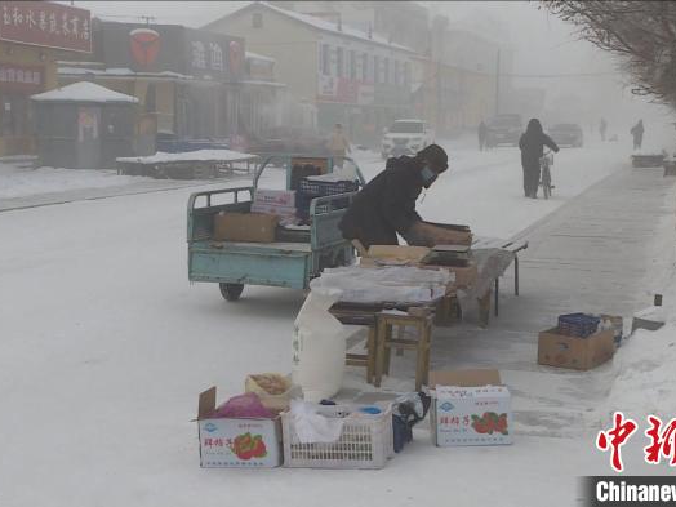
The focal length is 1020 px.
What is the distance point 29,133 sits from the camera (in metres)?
36.3

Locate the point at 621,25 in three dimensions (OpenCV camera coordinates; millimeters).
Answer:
(2629, -2121, 9577)

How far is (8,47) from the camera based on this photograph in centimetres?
3405

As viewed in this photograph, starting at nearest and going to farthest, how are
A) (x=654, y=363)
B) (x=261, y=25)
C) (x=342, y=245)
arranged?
(x=654, y=363) → (x=342, y=245) → (x=261, y=25)

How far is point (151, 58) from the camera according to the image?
42.3m

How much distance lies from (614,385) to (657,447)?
125 cm

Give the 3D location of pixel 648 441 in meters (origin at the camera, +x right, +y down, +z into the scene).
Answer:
(1.73, 1.05, 5.76)

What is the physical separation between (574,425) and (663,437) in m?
0.77

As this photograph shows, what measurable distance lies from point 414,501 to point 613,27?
600 cm

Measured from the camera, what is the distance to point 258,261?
9943mm

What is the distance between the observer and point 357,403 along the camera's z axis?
6.85 m

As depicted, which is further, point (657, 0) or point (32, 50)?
point (32, 50)

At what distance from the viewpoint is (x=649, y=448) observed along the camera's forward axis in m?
5.61

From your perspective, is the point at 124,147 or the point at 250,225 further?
the point at 124,147

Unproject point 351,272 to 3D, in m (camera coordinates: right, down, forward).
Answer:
(0.10, 0.14, 7.53)

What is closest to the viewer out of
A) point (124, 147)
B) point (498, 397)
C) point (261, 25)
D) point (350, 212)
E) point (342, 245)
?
point (498, 397)

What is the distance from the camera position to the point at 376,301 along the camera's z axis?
7.33m

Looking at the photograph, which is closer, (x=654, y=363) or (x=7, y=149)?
(x=654, y=363)

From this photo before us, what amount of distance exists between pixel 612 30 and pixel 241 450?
5.41m

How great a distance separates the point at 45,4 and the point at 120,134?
5.79m

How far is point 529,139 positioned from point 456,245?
15755 millimetres

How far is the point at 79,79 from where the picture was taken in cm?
4253

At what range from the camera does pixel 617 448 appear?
5.67m
